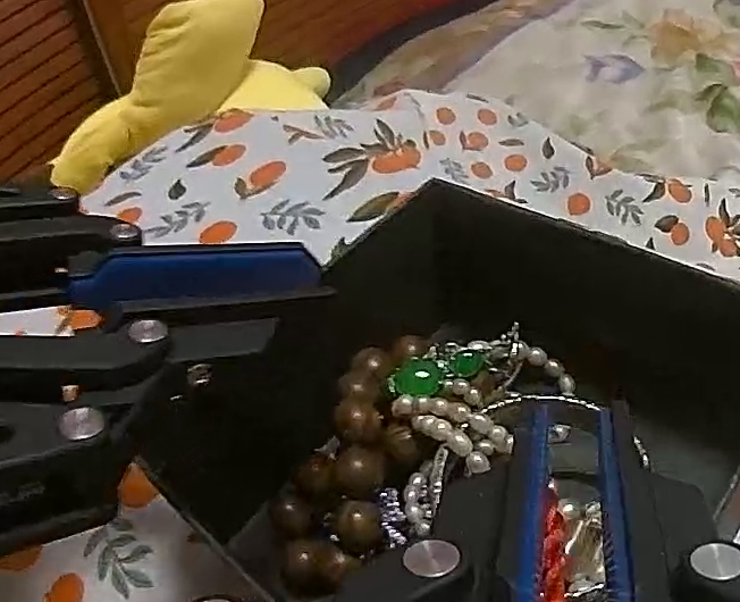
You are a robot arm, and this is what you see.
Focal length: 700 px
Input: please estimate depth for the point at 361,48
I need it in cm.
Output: 104.7 cm
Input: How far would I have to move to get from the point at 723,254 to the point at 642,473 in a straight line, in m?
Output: 0.564 m
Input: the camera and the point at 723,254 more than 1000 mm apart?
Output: No
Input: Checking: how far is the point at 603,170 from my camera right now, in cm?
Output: 59.0 cm
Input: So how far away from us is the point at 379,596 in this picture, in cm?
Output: 7.7 cm
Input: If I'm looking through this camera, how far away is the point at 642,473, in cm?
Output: 9.5 cm
